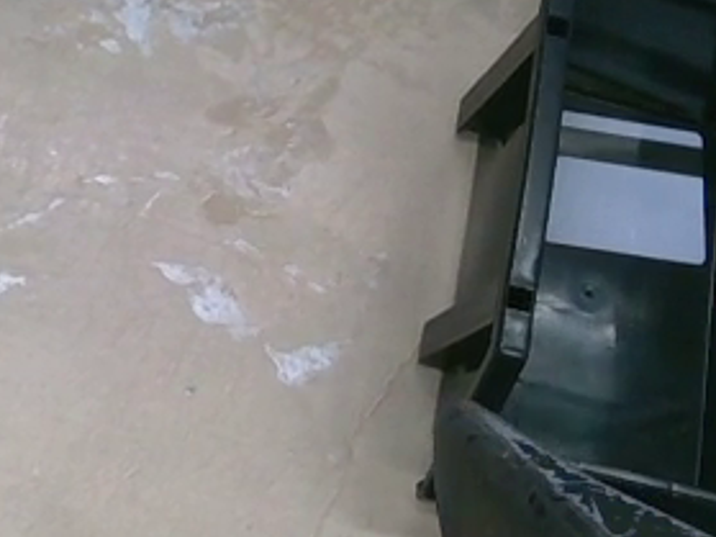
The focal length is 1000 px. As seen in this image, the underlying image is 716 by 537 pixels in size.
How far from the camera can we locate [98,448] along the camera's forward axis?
327 mm

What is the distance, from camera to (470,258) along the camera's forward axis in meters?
0.357

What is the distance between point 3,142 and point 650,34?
230 millimetres

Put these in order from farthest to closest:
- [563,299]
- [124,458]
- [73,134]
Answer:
1. [563,299]
2. [73,134]
3. [124,458]

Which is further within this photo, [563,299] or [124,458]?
[563,299]

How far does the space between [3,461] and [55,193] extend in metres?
0.095

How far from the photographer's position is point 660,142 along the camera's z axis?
0.406 meters

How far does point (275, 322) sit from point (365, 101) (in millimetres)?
94

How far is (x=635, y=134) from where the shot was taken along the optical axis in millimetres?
404

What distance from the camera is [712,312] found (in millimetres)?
395

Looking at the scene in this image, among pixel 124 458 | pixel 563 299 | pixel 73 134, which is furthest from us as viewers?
pixel 563 299

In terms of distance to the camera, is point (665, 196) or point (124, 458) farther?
point (665, 196)

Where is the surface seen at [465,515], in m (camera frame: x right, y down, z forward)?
(0.014, 0.032, 0.133)

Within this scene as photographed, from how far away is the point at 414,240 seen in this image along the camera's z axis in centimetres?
37.5

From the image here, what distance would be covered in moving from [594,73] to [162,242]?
0.565 ft

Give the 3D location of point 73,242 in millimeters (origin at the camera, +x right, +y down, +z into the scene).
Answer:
(-100, -9, 342)

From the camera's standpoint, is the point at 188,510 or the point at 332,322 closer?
the point at 188,510

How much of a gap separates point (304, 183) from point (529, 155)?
0.316ft

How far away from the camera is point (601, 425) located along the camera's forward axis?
37.4 cm

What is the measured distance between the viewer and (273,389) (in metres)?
0.347

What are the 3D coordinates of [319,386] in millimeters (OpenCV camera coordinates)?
(-14, 41, 352)

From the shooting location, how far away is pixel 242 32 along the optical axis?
0.379 metres

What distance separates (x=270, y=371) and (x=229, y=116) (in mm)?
96
